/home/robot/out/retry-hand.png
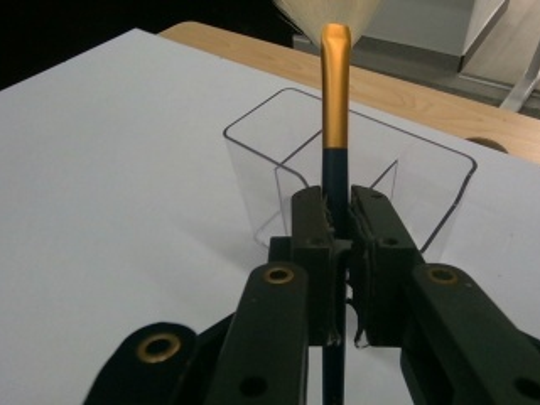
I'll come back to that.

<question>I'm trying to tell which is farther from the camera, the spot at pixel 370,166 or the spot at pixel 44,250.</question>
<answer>The spot at pixel 44,250</answer>
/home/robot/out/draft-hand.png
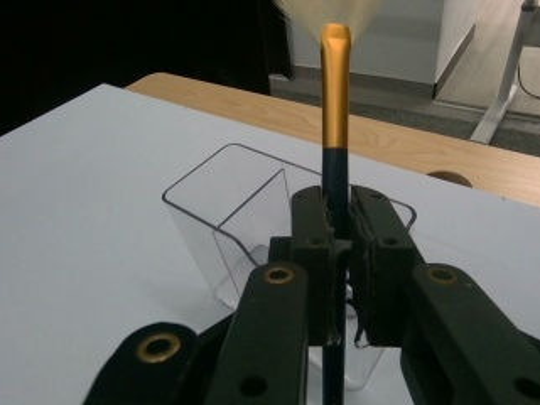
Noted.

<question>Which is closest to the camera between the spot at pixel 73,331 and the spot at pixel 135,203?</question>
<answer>The spot at pixel 73,331</answer>
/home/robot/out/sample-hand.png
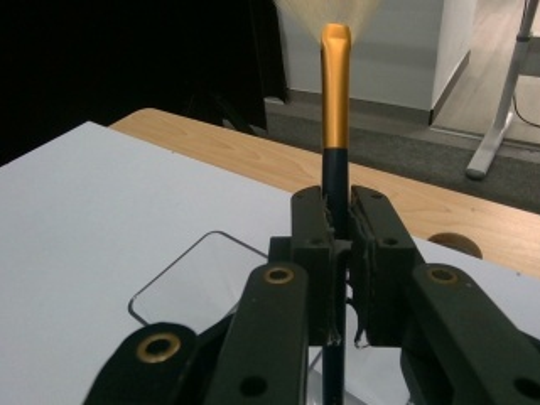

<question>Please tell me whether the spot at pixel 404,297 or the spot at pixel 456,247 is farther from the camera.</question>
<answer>The spot at pixel 456,247</answer>
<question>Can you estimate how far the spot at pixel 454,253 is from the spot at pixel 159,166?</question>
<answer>34.1 cm</answer>
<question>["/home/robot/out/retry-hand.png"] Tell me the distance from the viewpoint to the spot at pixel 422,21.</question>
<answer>151.8 cm</answer>
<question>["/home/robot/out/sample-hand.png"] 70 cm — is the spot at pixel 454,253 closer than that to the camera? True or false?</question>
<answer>True</answer>
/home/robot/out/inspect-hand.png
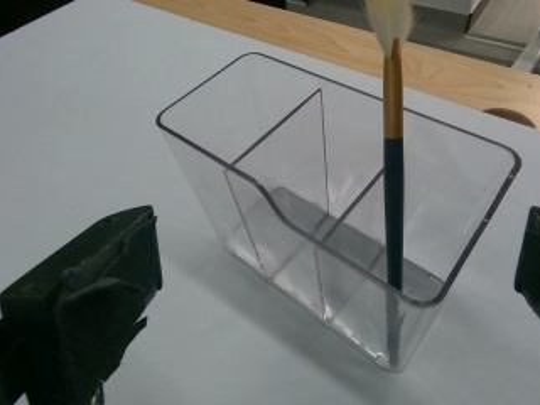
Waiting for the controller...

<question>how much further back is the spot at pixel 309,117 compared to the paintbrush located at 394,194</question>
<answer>2.3 cm</answer>
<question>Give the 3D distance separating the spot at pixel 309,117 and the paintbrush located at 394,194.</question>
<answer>5.2 cm</answer>
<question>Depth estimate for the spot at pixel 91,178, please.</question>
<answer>29.2 cm</answer>
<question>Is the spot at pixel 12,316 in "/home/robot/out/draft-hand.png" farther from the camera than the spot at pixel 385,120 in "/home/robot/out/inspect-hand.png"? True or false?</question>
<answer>True</answer>
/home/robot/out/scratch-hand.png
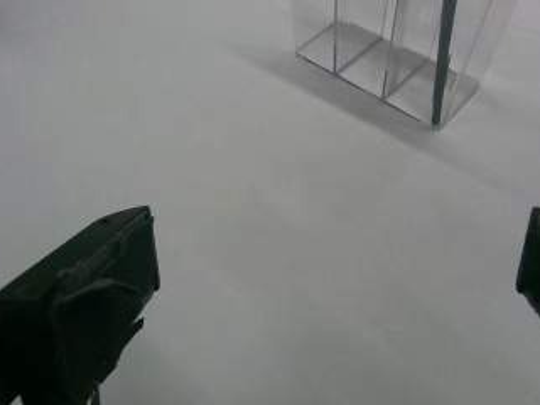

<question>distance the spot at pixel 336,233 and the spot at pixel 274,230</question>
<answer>3.5 cm</answer>
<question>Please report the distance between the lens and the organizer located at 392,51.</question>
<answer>20.6 cm</answer>
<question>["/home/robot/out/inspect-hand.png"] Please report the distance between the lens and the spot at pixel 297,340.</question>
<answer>19.0 cm</answer>
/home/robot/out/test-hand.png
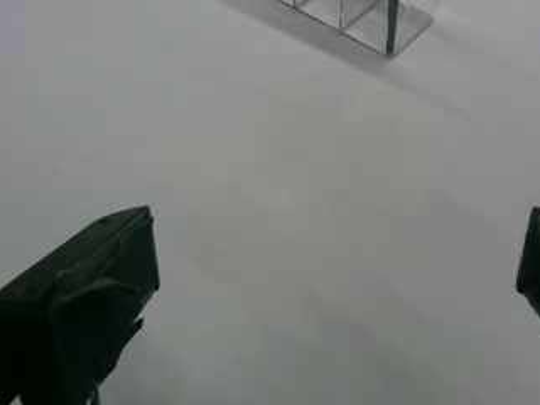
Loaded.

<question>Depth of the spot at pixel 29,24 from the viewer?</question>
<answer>28.3 cm</answer>
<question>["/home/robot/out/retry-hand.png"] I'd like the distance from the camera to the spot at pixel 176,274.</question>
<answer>27.6 cm</answer>
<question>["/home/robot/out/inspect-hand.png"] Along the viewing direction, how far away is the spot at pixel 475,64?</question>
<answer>33.5 cm</answer>
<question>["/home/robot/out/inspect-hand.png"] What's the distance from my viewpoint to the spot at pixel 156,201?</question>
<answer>26.6 cm</answer>
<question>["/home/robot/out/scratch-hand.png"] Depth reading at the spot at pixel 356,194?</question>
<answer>20.9 cm</answer>
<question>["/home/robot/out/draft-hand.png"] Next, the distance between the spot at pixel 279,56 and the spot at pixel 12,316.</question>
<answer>184.5 cm</answer>
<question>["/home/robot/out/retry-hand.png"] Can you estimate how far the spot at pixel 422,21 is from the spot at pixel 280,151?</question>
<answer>160.2 cm</answer>
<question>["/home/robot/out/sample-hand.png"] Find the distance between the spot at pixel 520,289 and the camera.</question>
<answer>25.5 cm</answer>
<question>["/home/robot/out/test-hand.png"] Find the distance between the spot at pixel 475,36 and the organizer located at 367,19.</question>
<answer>7.8 cm</answer>
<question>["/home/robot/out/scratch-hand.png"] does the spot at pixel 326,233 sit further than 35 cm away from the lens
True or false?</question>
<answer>False</answer>
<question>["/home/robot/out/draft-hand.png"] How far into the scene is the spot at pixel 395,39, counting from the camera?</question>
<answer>154.9 cm</answer>
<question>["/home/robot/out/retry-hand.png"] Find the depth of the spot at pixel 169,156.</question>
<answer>37.1 cm</answer>
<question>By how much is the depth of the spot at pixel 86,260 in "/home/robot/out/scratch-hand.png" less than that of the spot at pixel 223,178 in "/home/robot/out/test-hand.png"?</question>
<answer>13.7 cm</answer>
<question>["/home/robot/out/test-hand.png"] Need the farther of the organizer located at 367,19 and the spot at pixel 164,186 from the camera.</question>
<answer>The organizer located at 367,19</answer>
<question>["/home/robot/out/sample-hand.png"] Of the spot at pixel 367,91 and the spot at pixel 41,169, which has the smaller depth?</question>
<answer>The spot at pixel 41,169</answer>
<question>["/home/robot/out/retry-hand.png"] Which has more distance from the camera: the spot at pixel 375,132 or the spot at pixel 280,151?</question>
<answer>The spot at pixel 280,151</answer>
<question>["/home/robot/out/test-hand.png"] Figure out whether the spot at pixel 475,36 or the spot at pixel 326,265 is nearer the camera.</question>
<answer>The spot at pixel 326,265</answer>
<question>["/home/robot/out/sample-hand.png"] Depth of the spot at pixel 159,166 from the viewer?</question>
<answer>45.6 cm</answer>
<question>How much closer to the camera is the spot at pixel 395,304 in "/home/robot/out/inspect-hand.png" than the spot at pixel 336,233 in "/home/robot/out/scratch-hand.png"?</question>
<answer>8.6 cm</answer>
